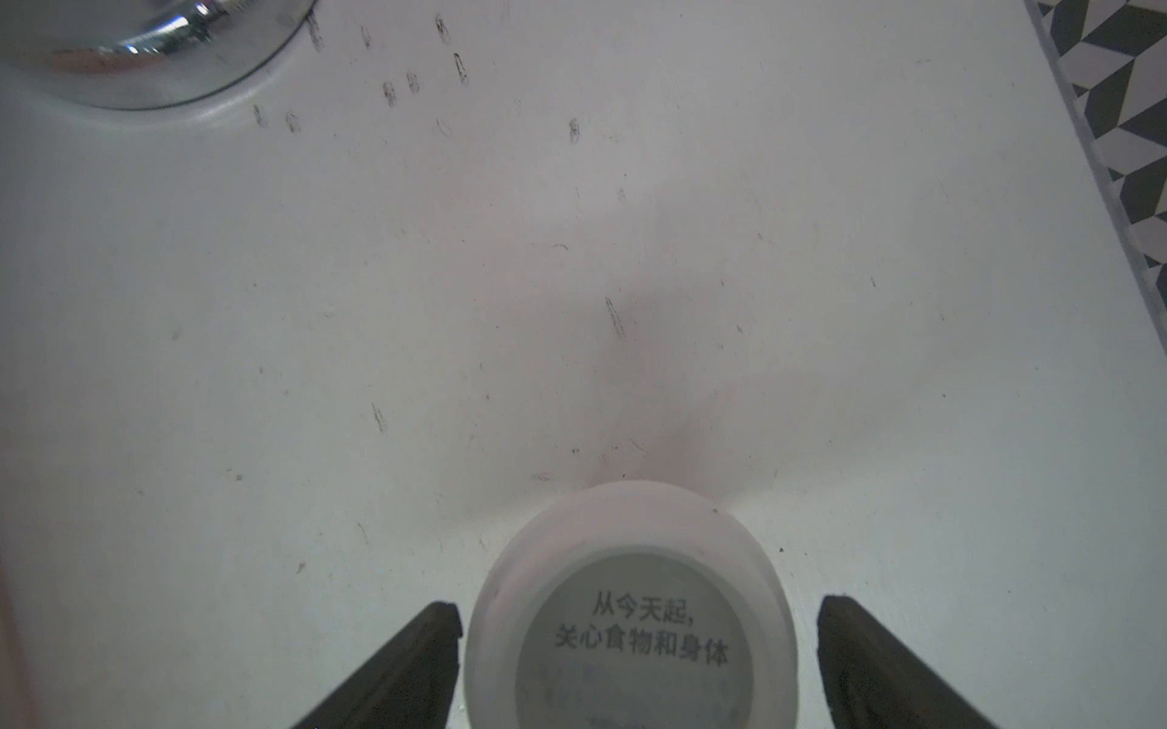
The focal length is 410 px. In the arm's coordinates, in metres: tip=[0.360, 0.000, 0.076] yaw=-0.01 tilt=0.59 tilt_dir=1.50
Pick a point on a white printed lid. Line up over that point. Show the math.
White printed lid: at (690, 657)
Going straight down, the gripper lands at: (630, 616)
Offset right in the picture ~ 0.011 m
Offset up in the picture ~ -0.003 m
Picture right, in the arm's axes = (cos(yaw), sin(yaw)) = (cos(-0.01), sin(-0.01)) = (1.000, -0.010)
Picture up, in the arm's axes = (-sin(yaw), cos(yaw)) = (0.010, 1.000)
Move = offset right * picture right + offset up * picture up = 0.011 * (1.000, -0.010) + (-0.003) * (0.010, 1.000) = (0.011, -0.003) m
New position = tip + move = (0.360, 0.000) + (0.011, -0.003) = (0.371, -0.003) m
Distance to move = sqrt(0.011**2 + (-0.003)**2) = 0.011 m
Lined up before moving (within 0.02 m)? 0.011 < 0.02, so yes
